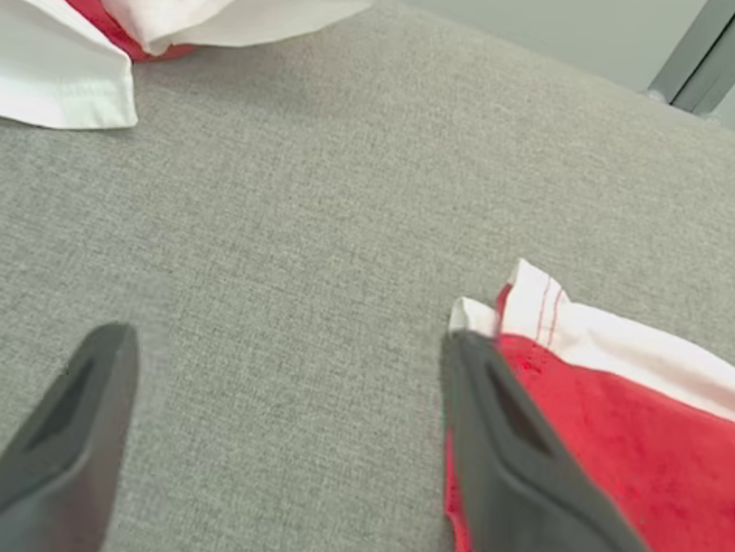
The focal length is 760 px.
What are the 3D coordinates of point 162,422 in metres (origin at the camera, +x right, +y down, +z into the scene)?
(-0.057, 0.041, 0.205)

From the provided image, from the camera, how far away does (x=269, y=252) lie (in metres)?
0.26

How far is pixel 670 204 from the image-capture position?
37.7 cm

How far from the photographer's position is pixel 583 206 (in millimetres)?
347

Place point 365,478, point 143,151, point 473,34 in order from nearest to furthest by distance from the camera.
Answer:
point 365,478 → point 143,151 → point 473,34

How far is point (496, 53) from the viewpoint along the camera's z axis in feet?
1.47

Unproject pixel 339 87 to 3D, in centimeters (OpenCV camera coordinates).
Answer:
(-1.3, -8.5, 35.0)

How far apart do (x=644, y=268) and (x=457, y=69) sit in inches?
5.80

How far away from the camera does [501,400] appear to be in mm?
93

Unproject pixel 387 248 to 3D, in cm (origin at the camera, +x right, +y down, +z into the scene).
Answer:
(0.7, -1.0, 28.3)

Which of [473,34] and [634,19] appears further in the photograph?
[634,19]

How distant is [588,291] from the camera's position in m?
0.30

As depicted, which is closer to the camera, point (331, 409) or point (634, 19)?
point (331, 409)

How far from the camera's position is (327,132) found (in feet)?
1.05

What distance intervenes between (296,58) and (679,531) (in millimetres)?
252

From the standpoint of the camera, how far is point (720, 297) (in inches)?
13.12

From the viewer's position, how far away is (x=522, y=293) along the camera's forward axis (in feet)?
0.86

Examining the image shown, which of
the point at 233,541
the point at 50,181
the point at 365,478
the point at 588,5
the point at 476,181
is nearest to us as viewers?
the point at 233,541

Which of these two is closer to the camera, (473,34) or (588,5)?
(473,34)

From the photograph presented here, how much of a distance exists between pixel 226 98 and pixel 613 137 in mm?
206

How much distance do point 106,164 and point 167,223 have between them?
34 millimetres

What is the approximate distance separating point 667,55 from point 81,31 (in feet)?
2.34

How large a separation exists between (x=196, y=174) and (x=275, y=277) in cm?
5.3
